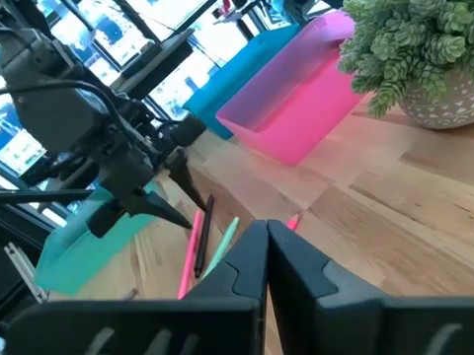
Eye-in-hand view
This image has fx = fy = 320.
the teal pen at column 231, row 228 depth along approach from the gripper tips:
25.4 centimeters
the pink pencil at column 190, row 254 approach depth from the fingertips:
25.9 centimeters
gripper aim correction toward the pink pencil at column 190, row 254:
7.5 centimeters left / 18.5 centimeters down
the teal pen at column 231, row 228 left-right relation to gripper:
Left
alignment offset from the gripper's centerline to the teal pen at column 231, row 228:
2.1 centimeters left / 14.3 centimeters down
